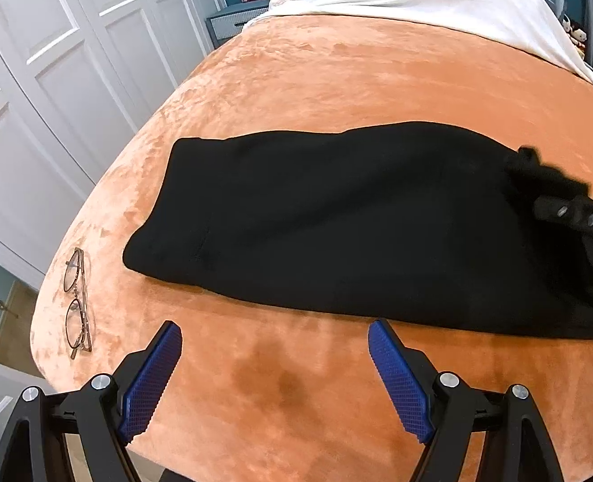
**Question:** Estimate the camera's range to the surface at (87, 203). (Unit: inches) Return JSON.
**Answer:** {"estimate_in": 12.7}

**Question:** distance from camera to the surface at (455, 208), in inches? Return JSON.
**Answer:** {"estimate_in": 8.8}

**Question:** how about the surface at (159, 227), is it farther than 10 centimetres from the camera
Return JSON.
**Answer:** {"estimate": true}

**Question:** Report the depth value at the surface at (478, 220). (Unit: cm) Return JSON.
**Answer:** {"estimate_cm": 21.5}

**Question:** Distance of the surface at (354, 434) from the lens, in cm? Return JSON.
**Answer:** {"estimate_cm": 14.9}

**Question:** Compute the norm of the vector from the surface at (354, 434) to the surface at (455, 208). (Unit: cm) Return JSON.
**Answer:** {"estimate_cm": 20.4}

